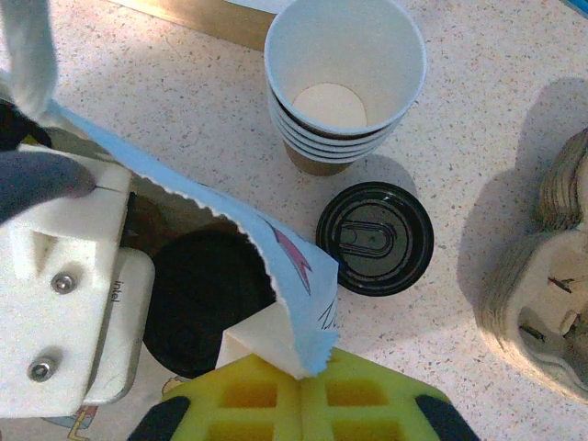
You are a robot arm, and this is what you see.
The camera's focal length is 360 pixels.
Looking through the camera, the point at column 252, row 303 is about 20 cm away.
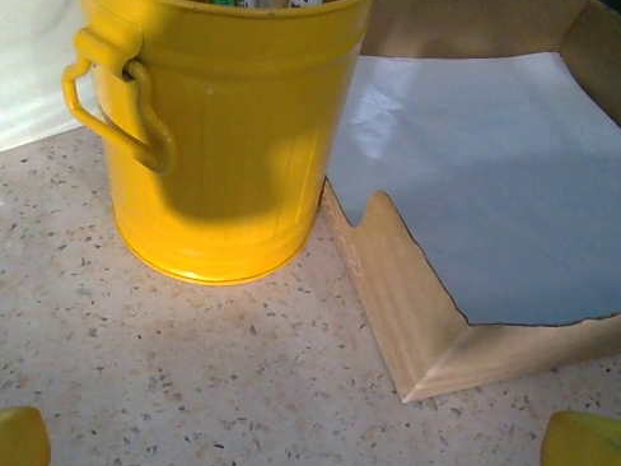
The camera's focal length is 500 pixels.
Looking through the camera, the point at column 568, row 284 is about 22 cm away.
